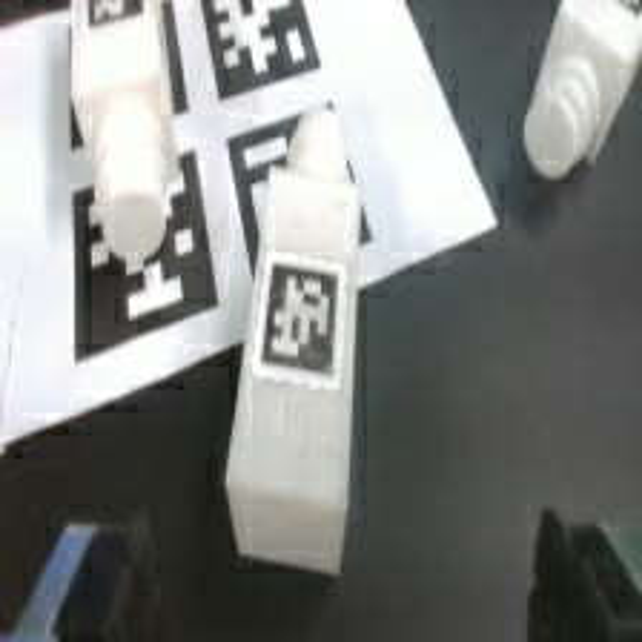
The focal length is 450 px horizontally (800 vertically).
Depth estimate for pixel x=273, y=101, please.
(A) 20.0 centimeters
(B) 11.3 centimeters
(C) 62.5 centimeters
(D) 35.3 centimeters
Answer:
(A) 20.0 centimeters
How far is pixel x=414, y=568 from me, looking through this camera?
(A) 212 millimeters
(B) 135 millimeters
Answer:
(B) 135 millimeters
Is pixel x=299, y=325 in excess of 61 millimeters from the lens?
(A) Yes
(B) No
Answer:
(A) Yes
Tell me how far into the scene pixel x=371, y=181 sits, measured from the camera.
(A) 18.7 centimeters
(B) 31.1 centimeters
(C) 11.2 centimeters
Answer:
(A) 18.7 centimeters
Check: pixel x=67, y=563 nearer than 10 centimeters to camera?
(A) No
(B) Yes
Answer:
(B) Yes
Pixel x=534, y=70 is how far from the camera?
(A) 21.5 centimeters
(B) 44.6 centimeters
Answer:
(A) 21.5 centimeters
